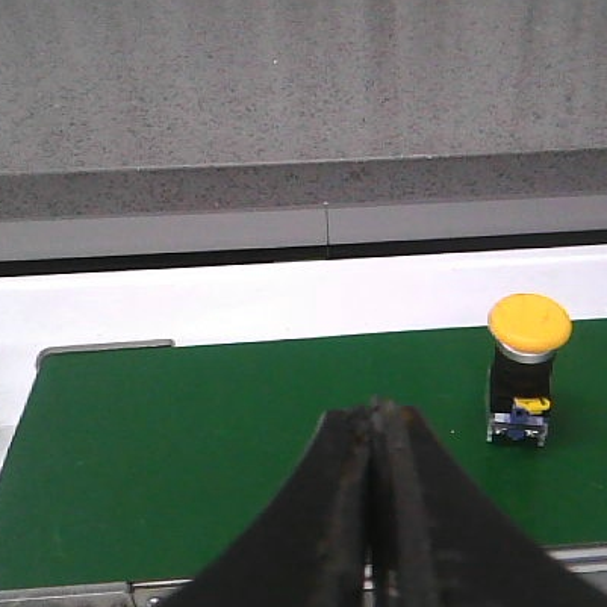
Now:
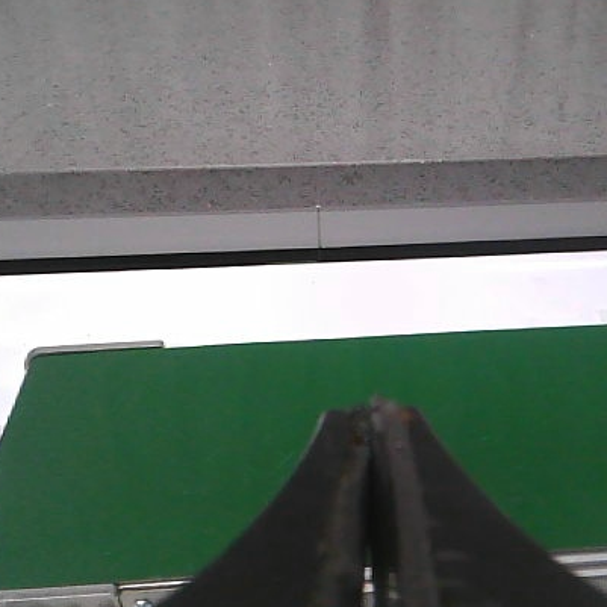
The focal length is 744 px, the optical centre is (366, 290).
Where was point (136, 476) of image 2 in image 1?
[147, 474]
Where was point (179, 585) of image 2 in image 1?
[184, 583]
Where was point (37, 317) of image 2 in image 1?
[47, 317]
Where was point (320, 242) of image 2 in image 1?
[328, 239]
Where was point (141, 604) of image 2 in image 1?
[154, 602]
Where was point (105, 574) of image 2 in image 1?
[116, 573]
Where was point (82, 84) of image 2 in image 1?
[89, 84]
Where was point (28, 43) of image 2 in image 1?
[34, 44]
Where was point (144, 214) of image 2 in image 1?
[152, 213]
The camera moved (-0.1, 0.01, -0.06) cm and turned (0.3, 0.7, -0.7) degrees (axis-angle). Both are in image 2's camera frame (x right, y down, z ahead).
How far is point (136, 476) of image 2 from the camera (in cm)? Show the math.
Same point in image 1: (147, 474)
Lens distortion: small
Without the rotation = (147, 474) rotated by (-0.3, -0.7, 0.7) degrees = (135, 476)
Disparity in x = 135 - 136 = -1 px, too small to triangulate
Estimated depth ≈ 37.3 cm
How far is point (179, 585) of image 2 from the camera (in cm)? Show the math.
Same point in image 1: (184, 583)
Lens distortion: small
Without the rotation = (184, 583) rotated by (-0.3, -0.7, 0.7) degrees = (170, 586)
Disparity in x = 170 - 179 = -9 px, too small to triangulate
Estimated depth ≈ 33.0 cm
